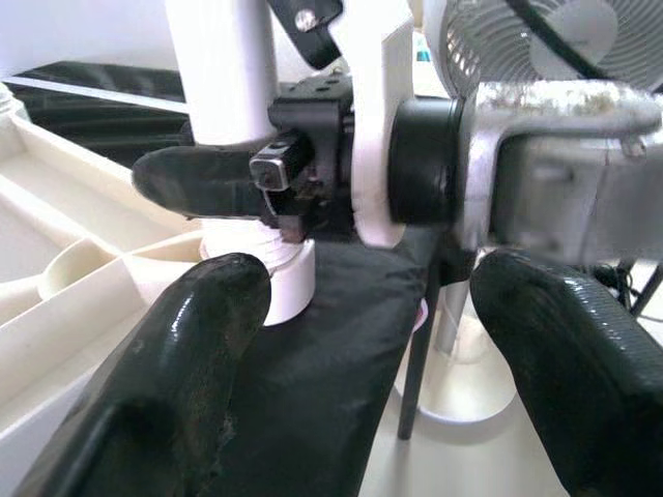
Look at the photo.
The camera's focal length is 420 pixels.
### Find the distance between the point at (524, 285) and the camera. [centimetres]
It's about 8 centimetres away.

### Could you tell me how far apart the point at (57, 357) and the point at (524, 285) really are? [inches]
8 inches

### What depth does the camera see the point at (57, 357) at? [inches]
I'd say 7 inches.

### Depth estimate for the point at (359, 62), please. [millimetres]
It's roughly 110 millimetres from the lens.

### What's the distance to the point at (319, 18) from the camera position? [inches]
Maybe 4 inches.

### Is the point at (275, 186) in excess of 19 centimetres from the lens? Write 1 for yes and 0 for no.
0

